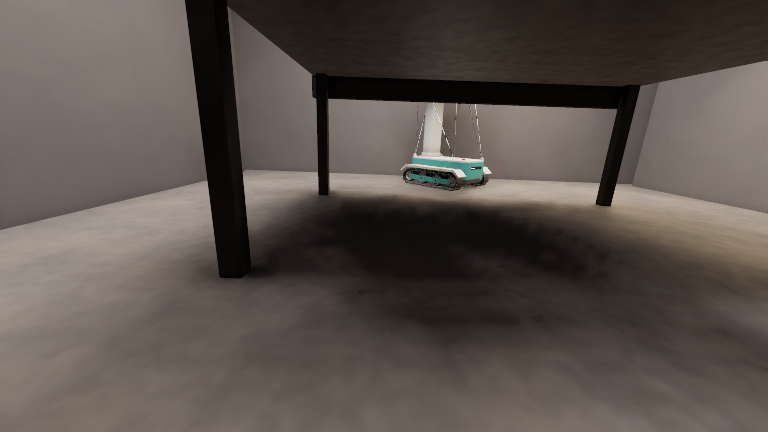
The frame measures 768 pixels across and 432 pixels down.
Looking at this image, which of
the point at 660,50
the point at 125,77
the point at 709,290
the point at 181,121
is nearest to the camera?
the point at 709,290

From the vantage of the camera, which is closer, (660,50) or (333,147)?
(660,50)

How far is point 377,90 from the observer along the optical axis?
1.711 metres

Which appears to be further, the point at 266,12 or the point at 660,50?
the point at 660,50

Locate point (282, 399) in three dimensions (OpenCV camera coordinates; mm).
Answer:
(-146, 264, 417)

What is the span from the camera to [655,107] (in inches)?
100.53

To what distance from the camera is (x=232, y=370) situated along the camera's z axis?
1.524 feet

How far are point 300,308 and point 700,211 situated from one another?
2400 millimetres

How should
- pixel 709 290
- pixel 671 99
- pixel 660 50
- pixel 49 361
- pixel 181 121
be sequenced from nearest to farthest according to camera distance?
pixel 49 361
pixel 709 290
pixel 660 50
pixel 181 121
pixel 671 99

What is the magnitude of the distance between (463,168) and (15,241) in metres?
2.184

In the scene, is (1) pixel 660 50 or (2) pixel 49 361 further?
(1) pixel 660 50

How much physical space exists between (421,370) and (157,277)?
2.306 feet

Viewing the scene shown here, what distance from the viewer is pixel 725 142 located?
2012 millimetres

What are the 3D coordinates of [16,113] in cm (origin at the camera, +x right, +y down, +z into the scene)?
(-134.6, -37.5, 106.2)

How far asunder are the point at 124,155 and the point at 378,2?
1.551 metres

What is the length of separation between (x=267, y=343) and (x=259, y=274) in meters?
0.292

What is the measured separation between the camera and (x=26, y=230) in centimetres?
103.7

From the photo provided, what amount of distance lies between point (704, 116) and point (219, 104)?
317.0cm

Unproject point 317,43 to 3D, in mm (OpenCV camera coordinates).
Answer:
(-252, -653, 1098)

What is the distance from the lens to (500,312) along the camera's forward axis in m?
0.649

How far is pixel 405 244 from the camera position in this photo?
1039 mm

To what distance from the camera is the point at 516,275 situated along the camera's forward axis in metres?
0.831

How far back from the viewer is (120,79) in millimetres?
1465
